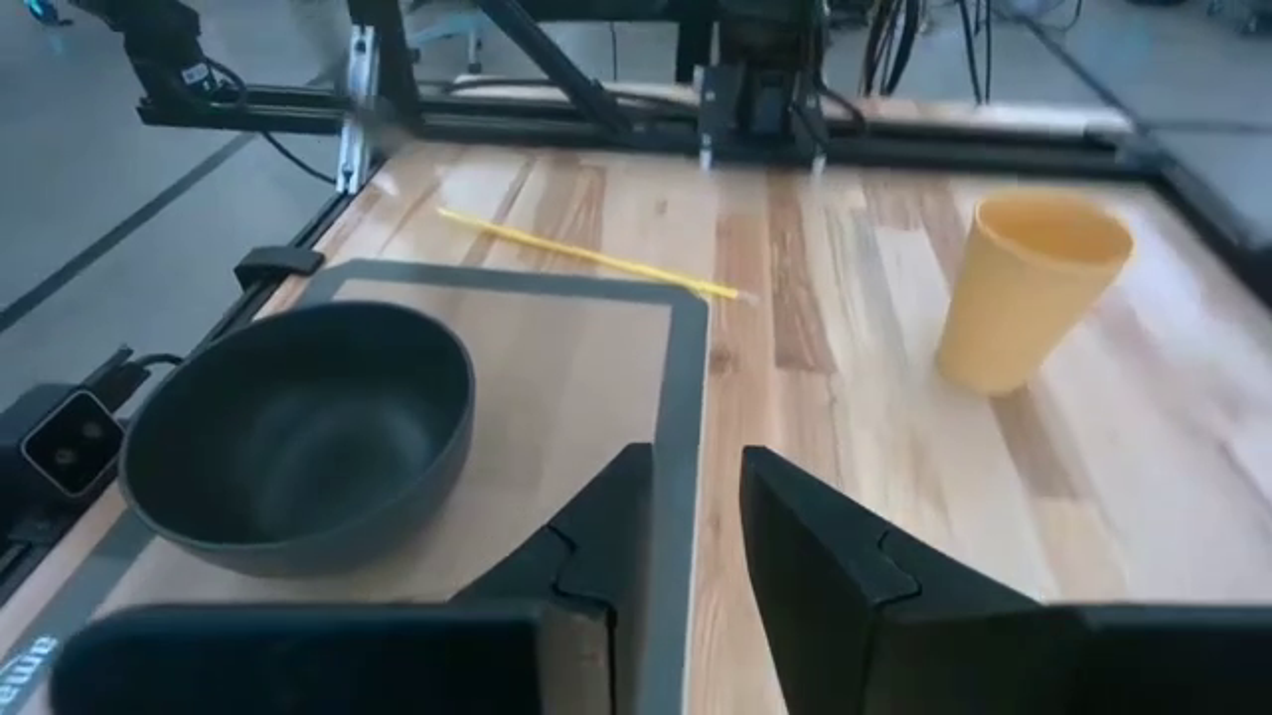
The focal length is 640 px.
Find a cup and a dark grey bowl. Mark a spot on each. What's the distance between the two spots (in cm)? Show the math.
Cup: pixel (1022, 271), depth ≈ 33.6 cm
Dark grey bowl: pixel (299, 439), depth ≈ 34.4 cm
Offset across the image ≈ 39.6 cm
Depth offset = 34.4 - 33.6 = 0.8 cm
Distance = √(offset across the image² + depth offset²) = √(39.6² + 0.8²) = 39.6 cm
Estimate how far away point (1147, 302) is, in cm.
47.8
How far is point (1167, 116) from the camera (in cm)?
305.2
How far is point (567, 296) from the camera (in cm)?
47.1
